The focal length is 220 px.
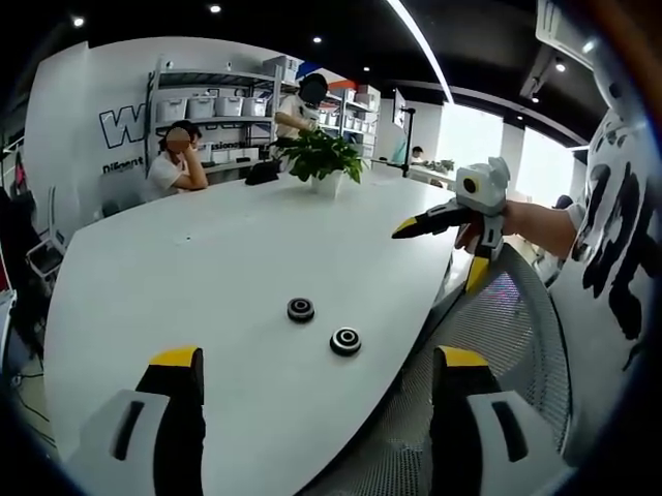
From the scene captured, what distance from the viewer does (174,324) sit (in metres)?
0.280

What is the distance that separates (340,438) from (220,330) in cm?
23.0

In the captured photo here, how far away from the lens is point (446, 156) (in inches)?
167.33

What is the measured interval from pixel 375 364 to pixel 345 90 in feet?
12.941

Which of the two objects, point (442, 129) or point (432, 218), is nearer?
point (432, 218)

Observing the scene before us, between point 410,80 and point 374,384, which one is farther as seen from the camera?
point 410,80

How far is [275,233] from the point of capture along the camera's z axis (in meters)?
0.603

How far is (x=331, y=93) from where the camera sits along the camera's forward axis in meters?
3.089

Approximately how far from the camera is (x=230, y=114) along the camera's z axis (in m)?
1.786

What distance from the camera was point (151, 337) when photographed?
0.246 metres

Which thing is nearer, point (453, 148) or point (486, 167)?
point (486, 167)

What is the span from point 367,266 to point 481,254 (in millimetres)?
286

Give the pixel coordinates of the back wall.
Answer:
[116,126]

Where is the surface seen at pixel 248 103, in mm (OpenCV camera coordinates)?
(-850, -1607, 1887)

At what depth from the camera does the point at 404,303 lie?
15.25 inches

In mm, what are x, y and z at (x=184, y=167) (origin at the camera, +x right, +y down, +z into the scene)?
(-850, -499, 1044)

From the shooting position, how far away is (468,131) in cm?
375.4

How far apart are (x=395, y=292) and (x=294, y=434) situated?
1.035 feet
